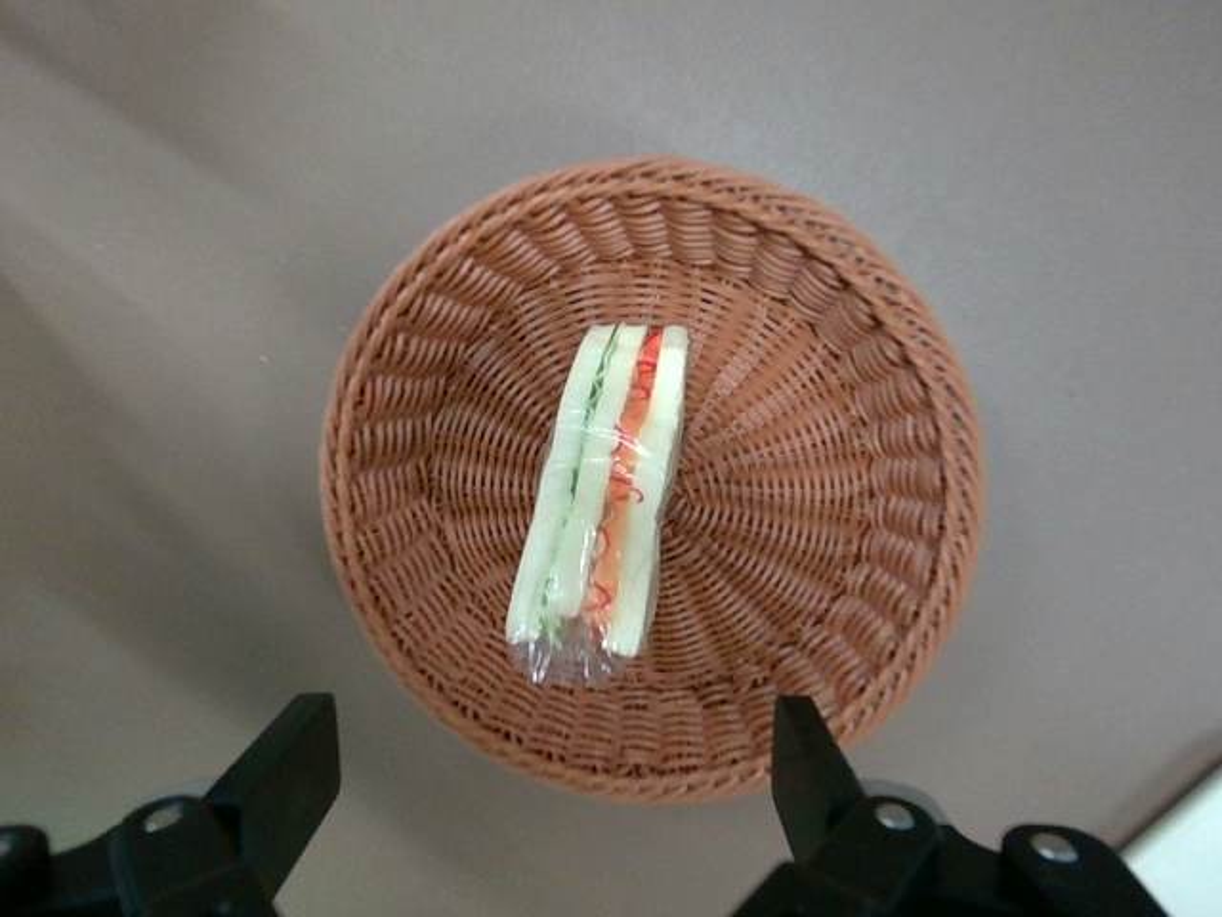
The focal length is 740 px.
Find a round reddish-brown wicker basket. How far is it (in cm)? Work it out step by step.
Location: (860, 362)
Opposite edges: (372, 641), (933, 320)
Apparent size = √((933 - 372)² + (641 - 320)²) = 646 px
Real size ≈ 28.5 cm
Distance = focal length × real size / apparent size = 740 × 28.5 / 646 = 32.6 cm
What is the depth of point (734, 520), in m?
0.36
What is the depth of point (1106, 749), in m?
0.38
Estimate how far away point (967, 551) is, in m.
0.31
